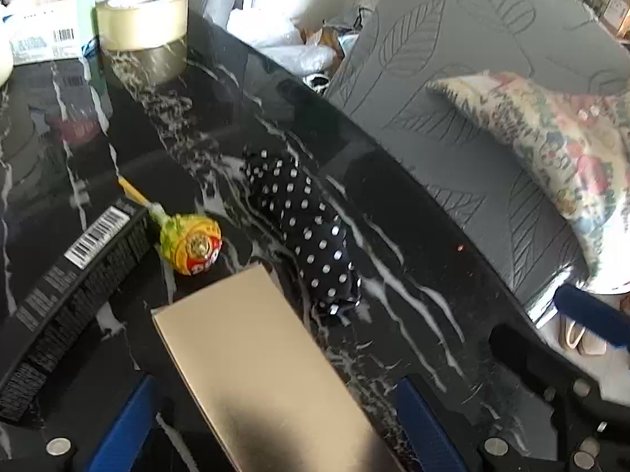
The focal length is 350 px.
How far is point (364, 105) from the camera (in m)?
0.382
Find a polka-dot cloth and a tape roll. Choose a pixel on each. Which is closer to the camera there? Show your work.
Polka-dot cloth: pixel (285, 193), depth ≈ 16.9 cm
Tape roll: pixel (148, 17), depth ≈ 25.4 cm
Compare the depths: 16.9 < 25.4
Answer: polka-dot cloth
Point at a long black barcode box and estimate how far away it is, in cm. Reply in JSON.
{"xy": [29, 346], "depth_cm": 10.9}
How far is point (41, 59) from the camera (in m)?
0.257
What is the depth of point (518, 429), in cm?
14.4
